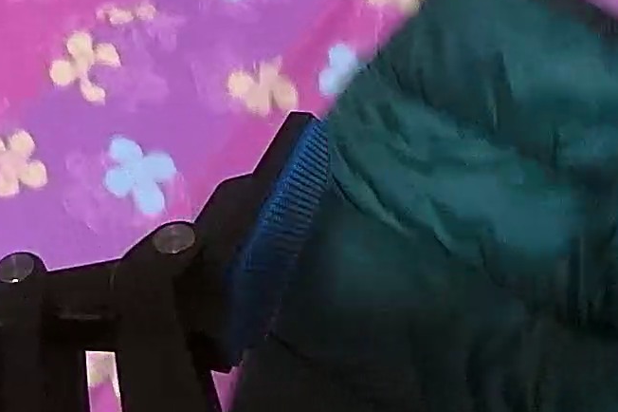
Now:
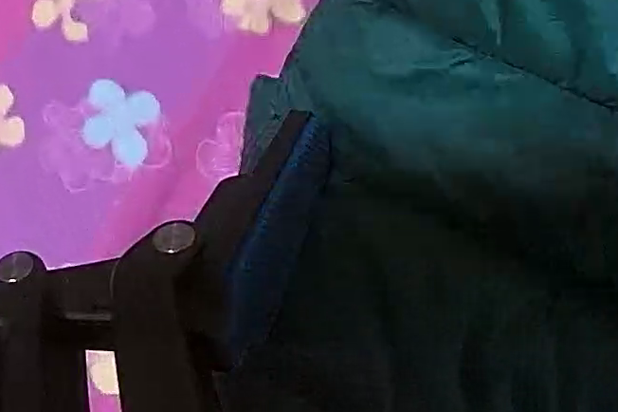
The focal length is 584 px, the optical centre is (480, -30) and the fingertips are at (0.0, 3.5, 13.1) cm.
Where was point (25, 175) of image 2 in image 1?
[48, 215]
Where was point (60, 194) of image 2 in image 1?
[84, 235]
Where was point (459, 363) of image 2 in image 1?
[458, 373]
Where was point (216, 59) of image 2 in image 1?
[225, 132]
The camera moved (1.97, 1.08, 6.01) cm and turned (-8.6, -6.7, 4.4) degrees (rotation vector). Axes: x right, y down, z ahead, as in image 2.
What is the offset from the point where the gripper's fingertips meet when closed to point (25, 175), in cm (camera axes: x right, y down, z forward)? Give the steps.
Match in image 1: (48, 215)
Lens distortion: too large to triangulate
Estimated depth ~ 17.1 cm
Right of the camera ~ -18.3 cm
Down from the camera ~ 8.2 cm
From the fingertips = (right, down, depth) - fingertips = (-18.3, 8.2, 17.1) - (0.0, 3.5, 13.1) = (-18.3, 4.7, 4.0) cm
If I closed now, would that point be between the fingertips? no
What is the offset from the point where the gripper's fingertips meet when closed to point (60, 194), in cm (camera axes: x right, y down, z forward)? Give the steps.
Match in image 1: (84, 235)
Lens distortion: too large to triangulate
Estimated depth ~ 17.0 cm
Right of the camera ~ -16.2 cm
Down from the camera ~ 8.6 cm
From the fingertips = (right, down, depth) - fingertips = (-16.2, 8.6, 17.0) - (0.0, 3.5, 13.1) = (-16.2, 5.1, 3.9) cm
If I closed now, would that point be between the fingertips? no
